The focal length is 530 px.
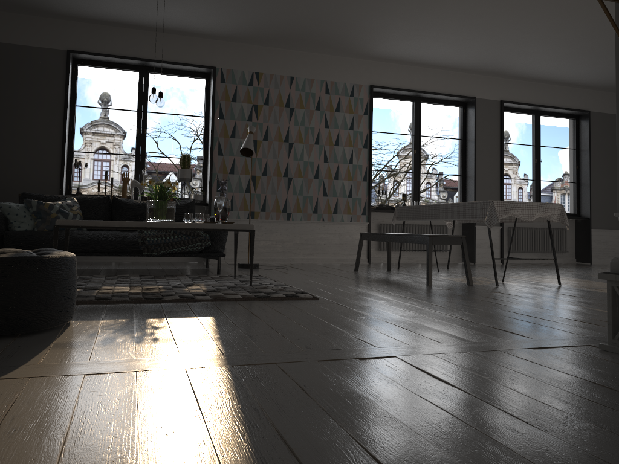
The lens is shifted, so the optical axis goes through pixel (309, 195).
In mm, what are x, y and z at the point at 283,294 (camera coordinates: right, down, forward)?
(-178, 685, 3699)

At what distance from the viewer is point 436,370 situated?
1853mm

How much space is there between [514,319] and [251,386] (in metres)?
1.94

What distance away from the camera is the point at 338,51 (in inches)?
297

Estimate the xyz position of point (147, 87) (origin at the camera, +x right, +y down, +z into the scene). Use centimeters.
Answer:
(-215, -143, 709)

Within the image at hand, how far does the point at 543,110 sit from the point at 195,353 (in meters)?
8.54

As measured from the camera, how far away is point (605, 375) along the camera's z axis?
183 centimetres

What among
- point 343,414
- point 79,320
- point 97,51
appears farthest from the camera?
point 97,51

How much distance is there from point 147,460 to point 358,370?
0.90 meters

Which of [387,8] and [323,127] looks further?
[323,127]

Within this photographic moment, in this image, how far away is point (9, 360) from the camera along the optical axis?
6.09ft

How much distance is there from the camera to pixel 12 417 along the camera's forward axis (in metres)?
1.32

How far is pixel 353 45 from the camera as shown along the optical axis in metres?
7.28

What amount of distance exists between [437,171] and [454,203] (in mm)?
39385

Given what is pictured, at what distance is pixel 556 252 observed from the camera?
9.07 metres

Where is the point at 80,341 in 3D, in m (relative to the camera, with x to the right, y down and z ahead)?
(-0.93, 0.60, 2.18)

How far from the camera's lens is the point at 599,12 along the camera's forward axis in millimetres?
6049

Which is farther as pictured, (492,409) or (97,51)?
(97,51)

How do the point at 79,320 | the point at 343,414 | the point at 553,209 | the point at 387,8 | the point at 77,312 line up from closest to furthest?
1. the point at 343,414
2. the point at 79,320
3. the point at 77,312
4. the point at 553,209
5. the point at 387,8

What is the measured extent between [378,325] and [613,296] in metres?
1.07

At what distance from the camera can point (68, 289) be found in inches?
96.6

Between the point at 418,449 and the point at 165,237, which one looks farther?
the point at 165,237

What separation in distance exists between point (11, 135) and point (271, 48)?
11.4ft
